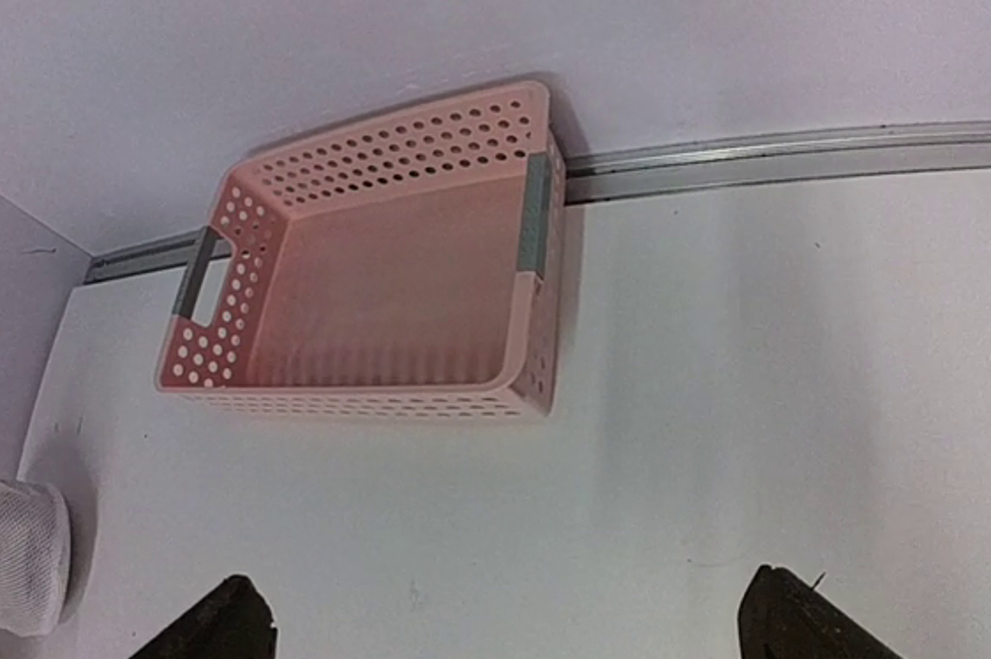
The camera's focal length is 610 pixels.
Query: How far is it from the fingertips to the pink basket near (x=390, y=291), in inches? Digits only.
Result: 14.4
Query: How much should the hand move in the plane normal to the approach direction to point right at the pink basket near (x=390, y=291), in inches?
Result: left: 3.4, down: 3.7
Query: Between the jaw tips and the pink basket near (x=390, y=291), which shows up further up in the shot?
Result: the pink basket near (x=390, y=291)
